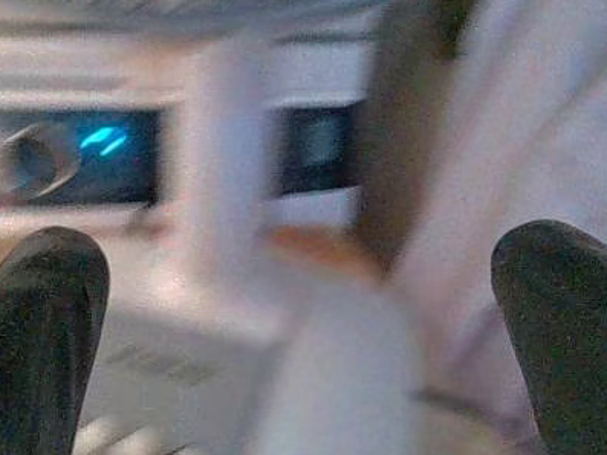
Any idea how far the surface at column 436, row 135 is from the surface at column 223, row 358?
1. 10.9 inches
2. 18.2 inches
3. 30.2 inches
4. 6.6 inches
1
Compute the depth of the surface at column 72, row 370 in camera coordinates.
1. 5.5 inches
2. 9.2 inches
3. 15.3 inches
4. 3.3 inches
4
So how far is the surface at column 72, row 370 from the surface at column 315, row 428?
1. 2.6 inches
2. 7.9 inches
3. 3.8 inches
4. 5.5 inches
2
Distance of the surface at column 372, row 37 from the lens?
1. 46.3 inches
2. 101.0 inches
3. 21.2 inches
4. 9.7 inches
3
what's the real distance the surface at column 245, row 322 to the surface at column 372, row 37
1. 6.4 inches
2. 12.7 inches
2
